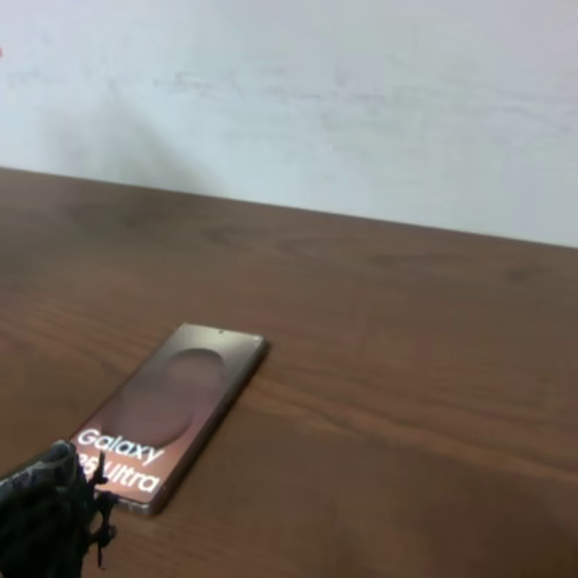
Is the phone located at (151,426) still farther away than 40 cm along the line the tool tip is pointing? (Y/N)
N

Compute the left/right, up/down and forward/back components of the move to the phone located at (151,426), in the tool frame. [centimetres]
left: 11.1 cm, down: 14.4 cm, forward: 18.7 cm

